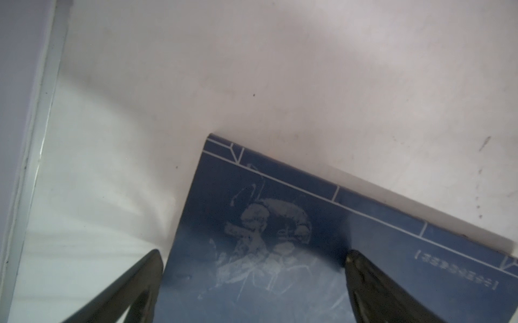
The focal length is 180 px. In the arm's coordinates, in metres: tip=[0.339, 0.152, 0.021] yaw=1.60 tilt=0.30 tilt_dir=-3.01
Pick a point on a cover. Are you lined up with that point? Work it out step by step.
Cover: pixel (280, 237)
Where the gripper would land: (252, 264)
Offset right in the picture ≈ 0.013 m
Offset up in the picture ≈ 0.014 m
Picture right, in the arm's axes = (cos(yaw), sin(yaw)) = (cos(1.60), sin(1.60)) = (-0.029, 1.000)
Picture up, in the arm's axes = (-sin(yaw), cos(yaw)) = (-1.000, -0.029)
Move = offset right × picture right + offset up × picture up = 0.013 × (-0.029, 1.000) + 0.014 × (-1.000, -0.029) = (-0.014, 0.013) m
New position = tip + move = (0.339, 0.152) + (-0.014, 0.013) = (0.325, 0.165) m
Distance to move = √((-0.014)² + 0.013²) = 0.019 m
Lined up (within 0.02 m)? 0.019 < 0.02, so yes
